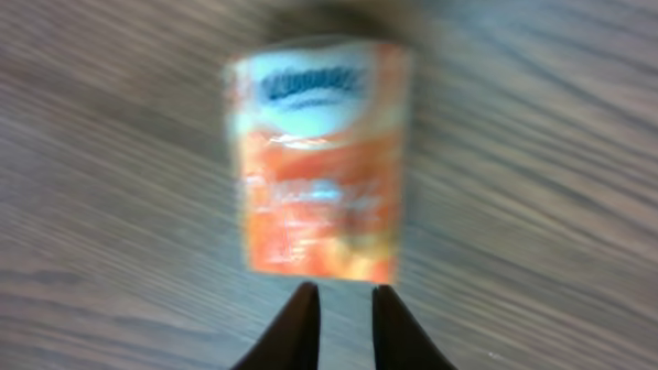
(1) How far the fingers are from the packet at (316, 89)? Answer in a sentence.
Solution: The distance from the fingertips to the packet at (316, 89) is 55 millimetres.
